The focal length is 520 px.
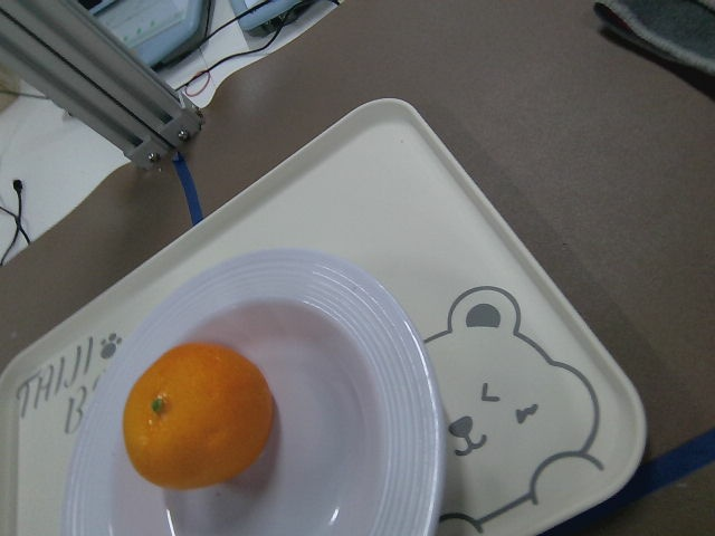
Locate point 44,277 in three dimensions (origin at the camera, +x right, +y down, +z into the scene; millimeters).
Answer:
(-274, 10, 450)

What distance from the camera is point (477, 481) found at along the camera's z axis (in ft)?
0.739

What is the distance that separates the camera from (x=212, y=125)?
0.429 metres

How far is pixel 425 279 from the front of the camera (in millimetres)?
280

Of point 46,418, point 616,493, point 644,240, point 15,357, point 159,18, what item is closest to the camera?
point 616,493

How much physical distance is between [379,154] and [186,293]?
14.9 centimetres

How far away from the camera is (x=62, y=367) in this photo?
0.385 meters

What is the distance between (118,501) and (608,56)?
0.370 m

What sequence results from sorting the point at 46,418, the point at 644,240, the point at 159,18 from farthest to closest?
the point at 159,18 > the point at 46,418 > the point at 644,240

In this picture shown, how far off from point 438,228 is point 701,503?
6.67 inches

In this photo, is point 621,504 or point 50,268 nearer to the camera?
point 621,504

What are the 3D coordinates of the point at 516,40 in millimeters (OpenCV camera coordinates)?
(99, -141, 323)

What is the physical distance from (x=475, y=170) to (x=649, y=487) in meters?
0.178

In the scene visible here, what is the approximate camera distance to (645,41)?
0.273 m

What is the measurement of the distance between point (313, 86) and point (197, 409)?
0.257 meters

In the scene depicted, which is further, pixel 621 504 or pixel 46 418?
pixel 46 418

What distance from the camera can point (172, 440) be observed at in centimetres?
24.1

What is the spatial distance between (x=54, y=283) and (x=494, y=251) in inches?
14.64

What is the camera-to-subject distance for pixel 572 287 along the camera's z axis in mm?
245

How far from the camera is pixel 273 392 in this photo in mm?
294

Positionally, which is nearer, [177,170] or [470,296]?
[470,296]

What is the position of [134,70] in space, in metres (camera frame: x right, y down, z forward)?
(-0.163, -0.143, 0.377)

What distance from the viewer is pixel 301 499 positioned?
259mm
